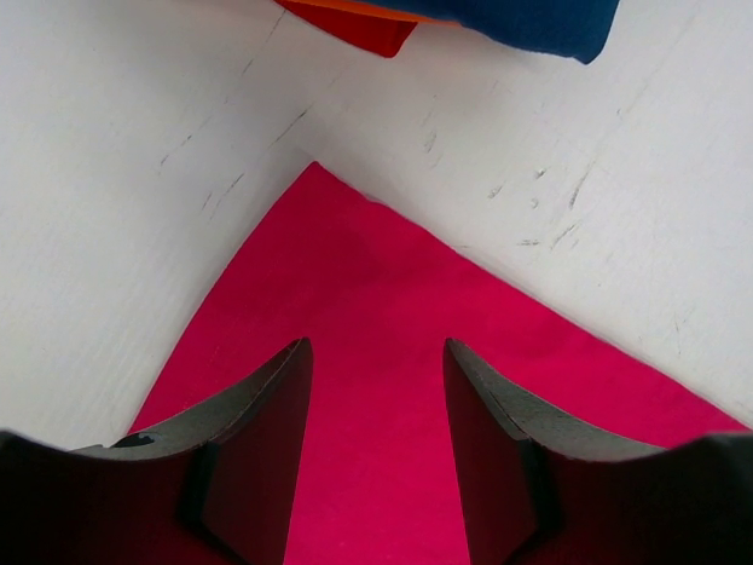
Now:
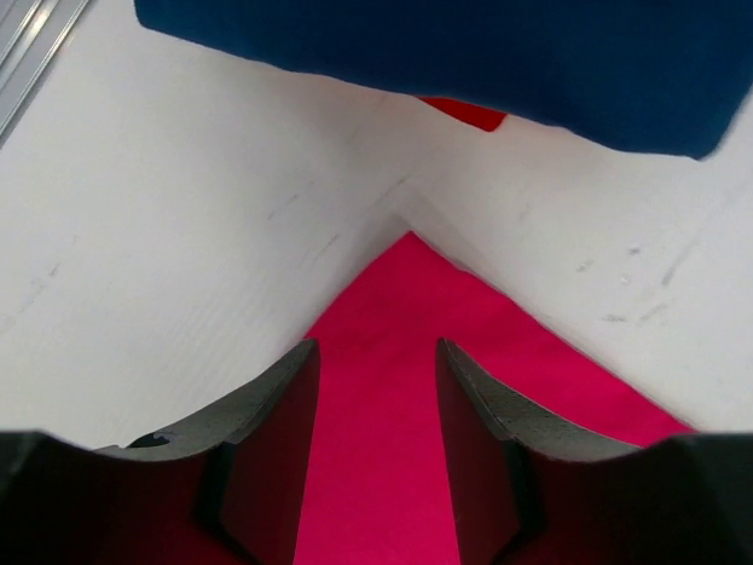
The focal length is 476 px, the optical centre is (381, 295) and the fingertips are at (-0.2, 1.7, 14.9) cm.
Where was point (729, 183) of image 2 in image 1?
[618, 102]
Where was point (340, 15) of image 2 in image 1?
out of view
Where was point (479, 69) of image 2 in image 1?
out of view
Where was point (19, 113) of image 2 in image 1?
out of view
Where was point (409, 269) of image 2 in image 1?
[318, 204]
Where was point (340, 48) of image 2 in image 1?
out of view
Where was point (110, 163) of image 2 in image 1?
out of view
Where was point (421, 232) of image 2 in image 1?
[327, 165]
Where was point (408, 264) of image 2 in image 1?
[317, 198]
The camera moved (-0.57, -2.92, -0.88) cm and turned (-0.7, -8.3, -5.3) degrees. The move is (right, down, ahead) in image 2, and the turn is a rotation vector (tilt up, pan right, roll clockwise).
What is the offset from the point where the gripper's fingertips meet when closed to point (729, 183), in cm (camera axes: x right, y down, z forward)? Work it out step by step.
In image 1: (618, 102)
Lens distortion: small
With the camera's turn undone = (618, 102) rotated by (0.7, 8.3, 5.3) degrees = (733, 105)
Disparity in y = 105 − 183 = -78 px
Pixels from centre = 105 − 295 = -190 px
Depth = (focal length × move down − pixels from centre × move ahead) / disparity = (476 × (-2.92) − (-190) × (-0.88)) / (-78) = (-1389.92 − 167.2) / (-78) = -1557.12 / (-78) = 20.0 cm
Right of the camera ≈ 14.9 cm
Down from the camera ≈ -4.8 cm
From the fingertips = (right, down, depth) − fingertips = (14.9, -4.8, 20.0) − (-0.2, 1.7, 14.9) = (15.1, -6.5, 5.1) cm
Is that point where the fingertips would close? no
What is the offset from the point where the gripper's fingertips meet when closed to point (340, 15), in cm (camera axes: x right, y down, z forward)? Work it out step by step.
In image 1: out of view, so can't triangulate
Estimated depth ≈ 13.2 cm
Right of the camera = (x − centre x) × depth / focal length = (340 − 381) × 13.2 / 476 = -1.1 cm
Down from the camera = (y − centre y) × depth / focal length = (15 − 295) × 13.2 / 476 = -7.8 cm
From the fingertips = (right, down, depth) − fingertips = (-1.1, -7.8, 13.2) − (-0.2, 1.7, 14.9) = (-0.9, -9.5, -1.7) cm
Is that point where the fingertips would close? no
